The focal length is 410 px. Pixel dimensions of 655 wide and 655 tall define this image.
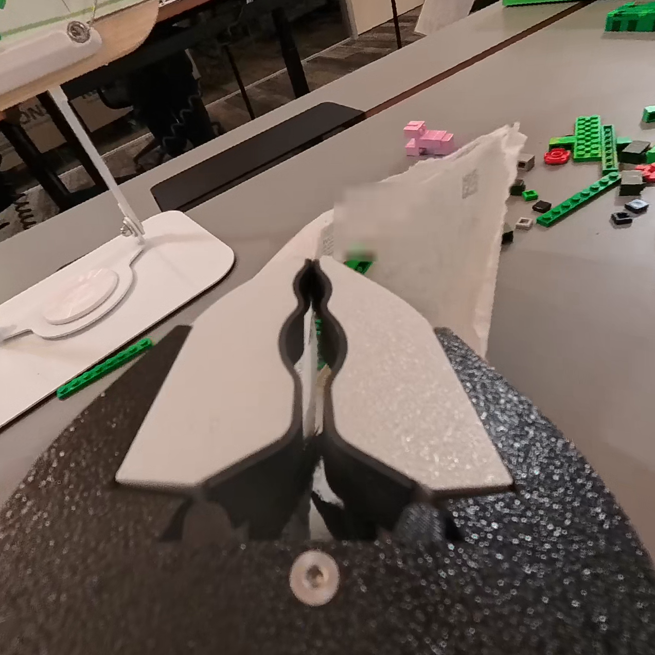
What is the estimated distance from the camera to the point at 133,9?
25.2cm

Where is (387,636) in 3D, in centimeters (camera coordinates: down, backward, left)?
(3.3, -4.9, -0.6)

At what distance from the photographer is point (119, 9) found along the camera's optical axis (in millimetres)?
245

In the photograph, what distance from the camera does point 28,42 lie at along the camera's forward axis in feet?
0.700

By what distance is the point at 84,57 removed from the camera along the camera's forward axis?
0.238 metres

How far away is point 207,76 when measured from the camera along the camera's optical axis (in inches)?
141.26

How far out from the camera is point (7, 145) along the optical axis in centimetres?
304.5

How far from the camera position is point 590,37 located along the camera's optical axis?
0.432m

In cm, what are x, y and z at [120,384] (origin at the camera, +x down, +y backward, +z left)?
(1.0, -8.0, 4.1)

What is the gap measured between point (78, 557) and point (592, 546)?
0.069 metres

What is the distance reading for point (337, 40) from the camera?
369.3cm

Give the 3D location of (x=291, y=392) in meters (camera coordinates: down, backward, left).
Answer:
(0.012, -0.080, 0.007)

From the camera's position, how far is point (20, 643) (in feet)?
0.151
